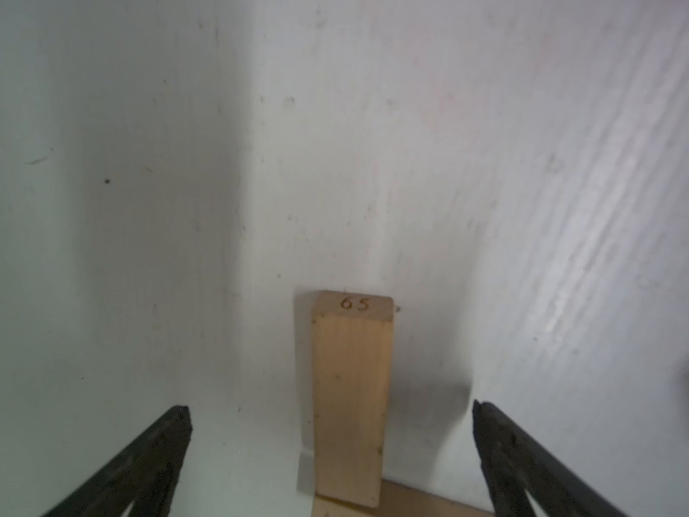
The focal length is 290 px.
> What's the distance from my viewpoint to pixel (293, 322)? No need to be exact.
About 10 cm from the camera.
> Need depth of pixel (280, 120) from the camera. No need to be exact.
The camera is 8 cm from pixel (280, 120).
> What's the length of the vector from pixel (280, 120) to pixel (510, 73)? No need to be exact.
About 6 cm.
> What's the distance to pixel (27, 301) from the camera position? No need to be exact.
Depth: 13 cm.
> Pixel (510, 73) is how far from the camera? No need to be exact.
Looks like 7 cm.
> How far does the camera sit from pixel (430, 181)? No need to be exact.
Depth: 8 cm.
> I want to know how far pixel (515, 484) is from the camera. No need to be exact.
Estimated at 8 cm.
